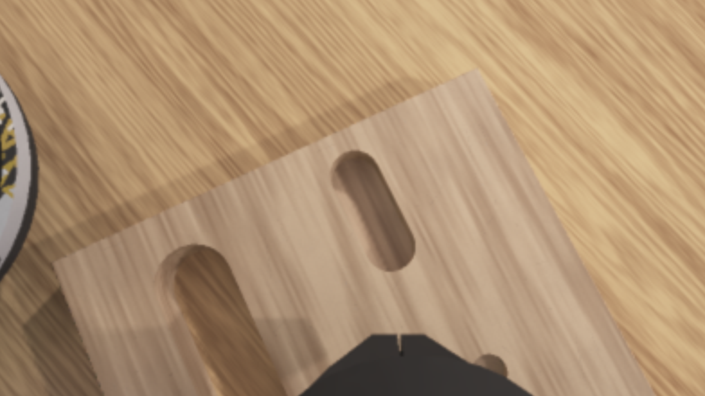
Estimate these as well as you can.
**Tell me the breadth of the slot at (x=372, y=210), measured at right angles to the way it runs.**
~0.02 metres

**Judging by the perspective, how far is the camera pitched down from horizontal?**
~79 deg

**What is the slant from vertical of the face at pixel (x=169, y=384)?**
~90 deg

